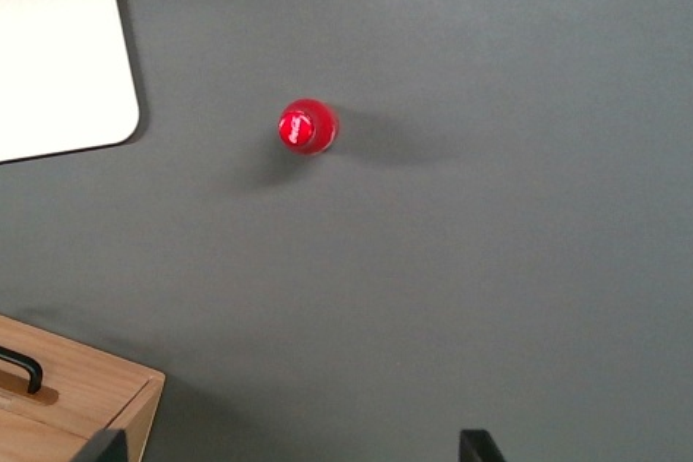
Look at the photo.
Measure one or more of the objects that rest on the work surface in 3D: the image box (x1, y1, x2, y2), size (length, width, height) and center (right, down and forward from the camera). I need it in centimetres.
- red bottle: [278, 98, 339, 155], [4.4, 4.4, 16.3], [-3.1, -10.1, 54.6] cm

